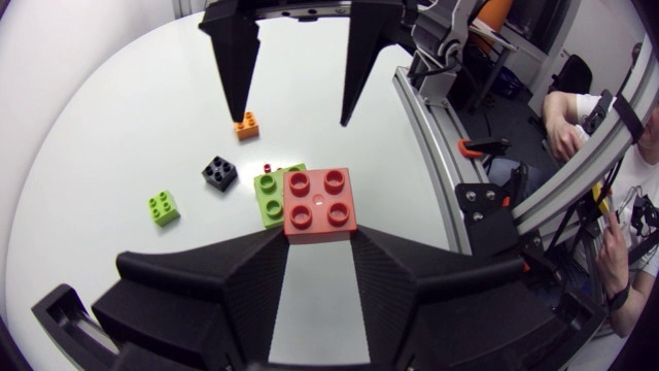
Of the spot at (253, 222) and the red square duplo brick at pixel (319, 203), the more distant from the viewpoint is the spot at (253, 222).
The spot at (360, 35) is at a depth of 11.5 centimetres.
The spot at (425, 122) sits 32.2 centimetres from the camera.
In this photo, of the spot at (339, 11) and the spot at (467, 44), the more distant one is the spot at (467, 44).
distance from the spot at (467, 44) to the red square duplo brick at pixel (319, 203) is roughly 169.4 centimetres
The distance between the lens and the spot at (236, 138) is 31.6 centimetres.
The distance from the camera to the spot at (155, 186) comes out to 25.7 centimetres.
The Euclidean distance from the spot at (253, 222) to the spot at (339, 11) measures 22.1 centimetres.
